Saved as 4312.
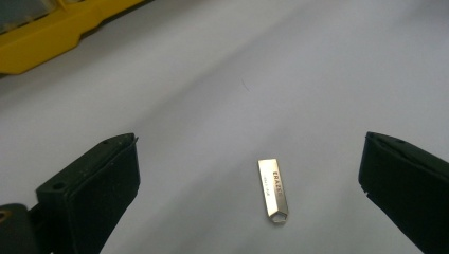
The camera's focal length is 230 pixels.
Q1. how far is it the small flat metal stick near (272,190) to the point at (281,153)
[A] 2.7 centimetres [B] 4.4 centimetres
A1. [A]

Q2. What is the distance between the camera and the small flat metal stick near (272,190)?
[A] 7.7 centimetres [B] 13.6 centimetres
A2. [B]

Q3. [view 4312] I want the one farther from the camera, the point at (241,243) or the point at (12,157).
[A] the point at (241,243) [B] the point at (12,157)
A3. [B]

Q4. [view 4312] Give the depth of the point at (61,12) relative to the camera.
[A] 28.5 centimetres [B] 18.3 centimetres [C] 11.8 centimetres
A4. [B]

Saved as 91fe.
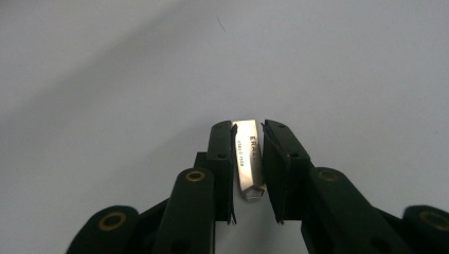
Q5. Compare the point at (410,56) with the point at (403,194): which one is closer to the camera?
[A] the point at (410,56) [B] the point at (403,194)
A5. [B]

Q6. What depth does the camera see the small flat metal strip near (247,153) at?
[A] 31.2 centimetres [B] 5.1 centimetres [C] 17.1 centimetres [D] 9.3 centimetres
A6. [D]

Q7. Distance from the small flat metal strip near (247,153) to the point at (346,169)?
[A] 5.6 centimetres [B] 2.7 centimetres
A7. [A]

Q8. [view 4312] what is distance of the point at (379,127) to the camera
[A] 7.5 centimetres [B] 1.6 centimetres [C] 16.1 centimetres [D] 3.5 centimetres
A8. [C]

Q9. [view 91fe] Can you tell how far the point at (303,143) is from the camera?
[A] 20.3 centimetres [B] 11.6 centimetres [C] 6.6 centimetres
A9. [B]

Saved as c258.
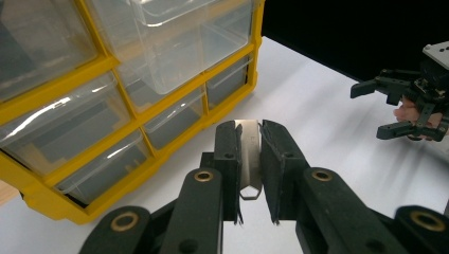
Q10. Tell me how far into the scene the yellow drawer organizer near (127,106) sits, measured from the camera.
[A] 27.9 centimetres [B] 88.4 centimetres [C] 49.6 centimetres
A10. [A]

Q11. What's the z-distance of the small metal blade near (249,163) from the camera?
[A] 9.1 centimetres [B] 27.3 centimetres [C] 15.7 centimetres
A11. [A]

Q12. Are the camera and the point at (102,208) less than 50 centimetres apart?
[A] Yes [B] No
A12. [A]

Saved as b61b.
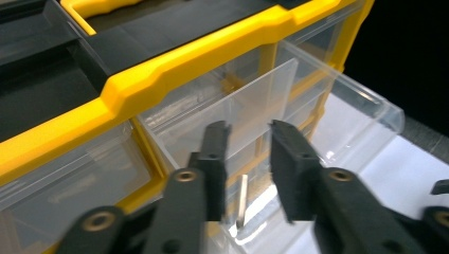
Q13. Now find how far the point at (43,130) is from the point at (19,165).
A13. 1.7 centimetres

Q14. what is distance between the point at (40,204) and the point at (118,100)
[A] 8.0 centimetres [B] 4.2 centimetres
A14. [A]

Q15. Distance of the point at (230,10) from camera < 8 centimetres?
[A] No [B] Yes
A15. [A]

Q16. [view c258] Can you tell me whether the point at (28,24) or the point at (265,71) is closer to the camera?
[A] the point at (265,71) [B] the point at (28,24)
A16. [B]

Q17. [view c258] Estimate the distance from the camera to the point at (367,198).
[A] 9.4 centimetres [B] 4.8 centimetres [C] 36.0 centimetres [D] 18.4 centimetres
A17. [C]

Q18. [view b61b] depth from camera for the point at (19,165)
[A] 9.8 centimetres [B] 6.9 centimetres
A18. [A]

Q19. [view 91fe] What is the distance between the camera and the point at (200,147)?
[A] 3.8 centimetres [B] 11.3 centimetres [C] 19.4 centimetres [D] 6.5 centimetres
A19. [B]

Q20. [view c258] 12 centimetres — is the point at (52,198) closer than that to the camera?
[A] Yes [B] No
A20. [B]

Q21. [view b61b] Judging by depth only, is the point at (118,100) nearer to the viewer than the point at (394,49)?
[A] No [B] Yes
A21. [B]

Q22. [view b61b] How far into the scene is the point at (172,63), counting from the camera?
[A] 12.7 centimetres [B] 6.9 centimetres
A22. [A]

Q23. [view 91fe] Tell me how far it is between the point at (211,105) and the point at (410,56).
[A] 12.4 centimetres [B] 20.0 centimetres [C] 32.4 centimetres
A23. [A]

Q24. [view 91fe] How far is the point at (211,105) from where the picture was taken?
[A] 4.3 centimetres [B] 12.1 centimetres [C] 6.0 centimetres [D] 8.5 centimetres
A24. [B]

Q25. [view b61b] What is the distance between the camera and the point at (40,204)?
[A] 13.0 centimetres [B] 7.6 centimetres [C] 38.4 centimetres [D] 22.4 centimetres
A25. [A]

